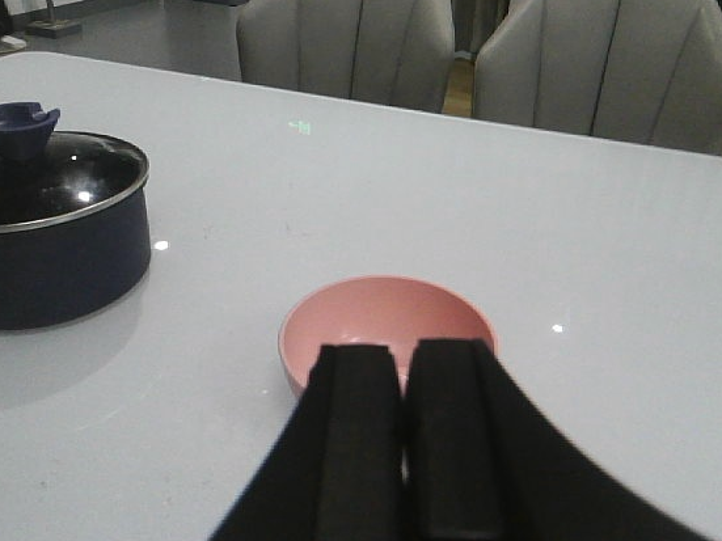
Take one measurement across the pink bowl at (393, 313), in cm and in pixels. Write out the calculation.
True size ≈ 13.4 cm
Opposite edges: (280, 339), (487, 323)
Size in the image = sqrt((487 - 280)^2 + (339 - 323)^2) = 208 px
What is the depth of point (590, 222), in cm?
67.6
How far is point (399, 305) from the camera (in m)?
0.461
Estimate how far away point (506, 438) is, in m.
0.082
